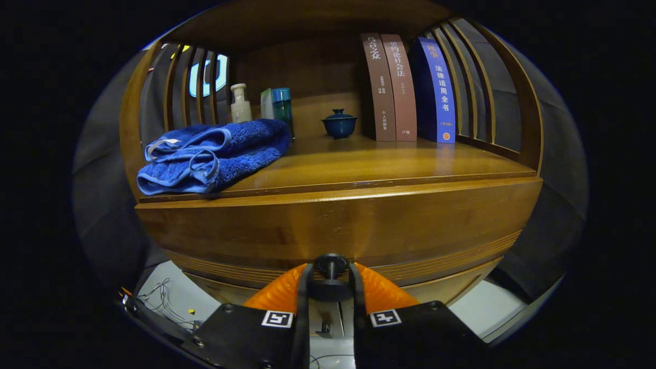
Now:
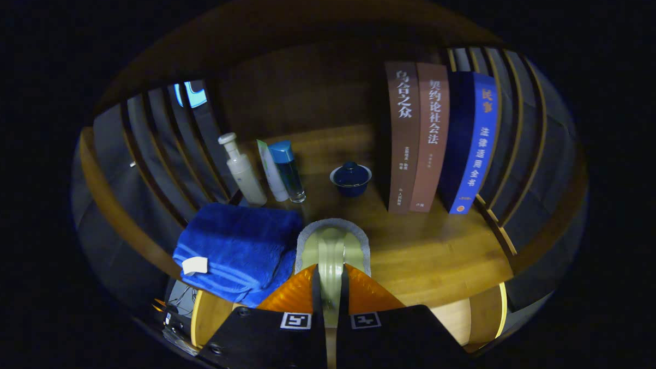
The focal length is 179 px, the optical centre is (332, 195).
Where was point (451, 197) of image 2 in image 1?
[433, 127]
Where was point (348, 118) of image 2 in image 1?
[337, 88]
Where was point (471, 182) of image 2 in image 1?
[445, 107]
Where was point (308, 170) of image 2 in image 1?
[299, 134]
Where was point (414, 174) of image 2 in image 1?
[393, 99]
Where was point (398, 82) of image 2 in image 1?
[369, 42]
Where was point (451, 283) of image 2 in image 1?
[467, 164]
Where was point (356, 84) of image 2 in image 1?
[345, 64]
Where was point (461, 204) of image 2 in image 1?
[444, 130]
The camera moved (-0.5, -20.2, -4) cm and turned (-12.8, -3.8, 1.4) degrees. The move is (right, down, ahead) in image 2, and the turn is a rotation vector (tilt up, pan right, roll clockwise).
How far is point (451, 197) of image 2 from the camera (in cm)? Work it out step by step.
Same point in image 1: (433, 127)
Lens distortion: too large to triangulate
Depth by eye ≈ 25.1 cm
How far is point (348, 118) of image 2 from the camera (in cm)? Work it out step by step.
Same point in image 1: (337, 88)
Lens distortion: too large to triangulate
Depth by eye ≈ 33.1 cm
